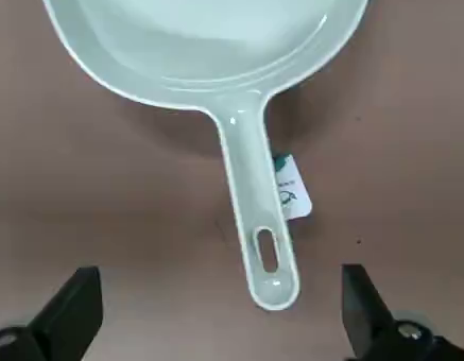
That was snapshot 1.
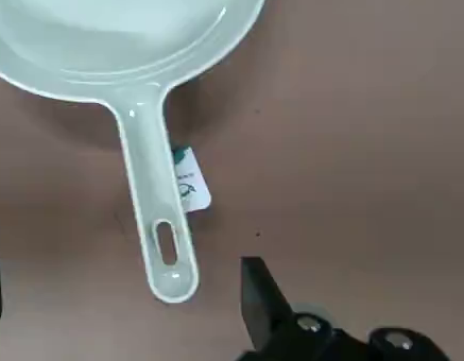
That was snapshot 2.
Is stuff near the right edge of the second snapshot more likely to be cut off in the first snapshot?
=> yes
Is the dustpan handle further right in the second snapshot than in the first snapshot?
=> no
